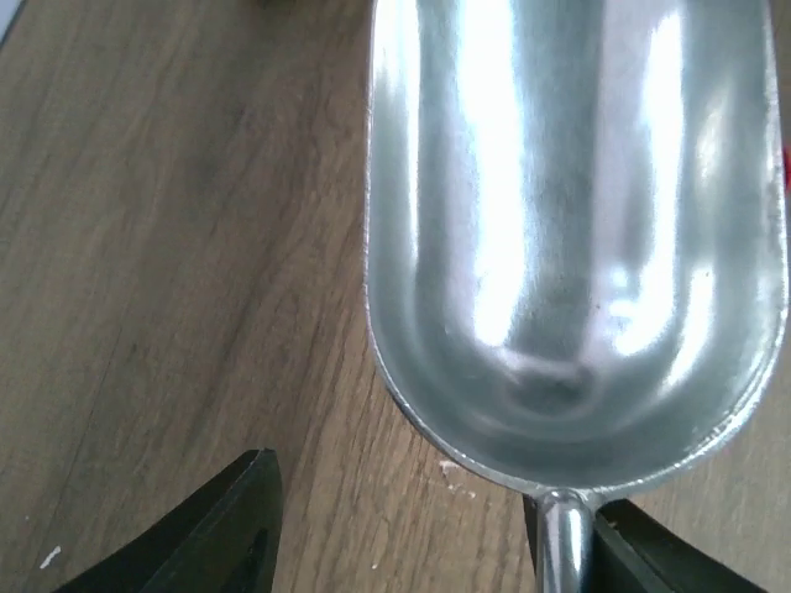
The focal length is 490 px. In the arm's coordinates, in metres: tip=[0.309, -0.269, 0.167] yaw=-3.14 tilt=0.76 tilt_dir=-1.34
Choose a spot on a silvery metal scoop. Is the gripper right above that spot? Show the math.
Silvery metal scoop: at (577, 284)
Spot straight below the gripper: (470, 461)
Offset right in the image ≈ 0.037 m
Offset up in the image ≈ 0.038 m
Image right, in the arm's axes = (cos(yaw), sin(yaw)) = (cos(-3.14), sin(-3.14)) = (-1.000, -0.002)
Image up, in the arm's axes = (-sin(yaw), cos(yaw)) = (0.002, -1.000)
Move = offset right × image right + offset up × image up = 0.037 × (-1.000, -0.002) + 0.038 × (0.002, -1.000) = (-0.037, -0.038) m
New position = tip + move = (0.309, -0.269) + (-0.037, -0.038) = (0.272, -0.307) m
Length of the move = √((-0.037)² + (-0.038)²) = 0.053 m
Lined up (within 0.02 m)? 0.053 ≥ 0.02, so no
